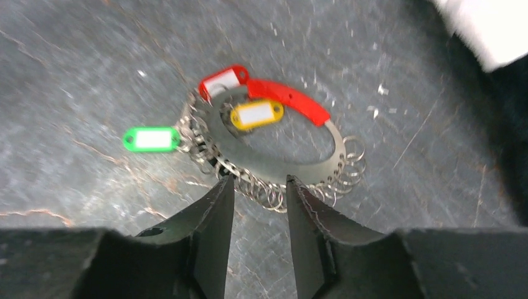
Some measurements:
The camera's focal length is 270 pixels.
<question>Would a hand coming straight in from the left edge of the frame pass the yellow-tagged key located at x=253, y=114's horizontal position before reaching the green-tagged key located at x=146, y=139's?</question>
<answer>no</answer>
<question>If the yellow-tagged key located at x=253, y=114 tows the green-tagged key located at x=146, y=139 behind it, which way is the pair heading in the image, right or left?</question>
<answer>right</answer>
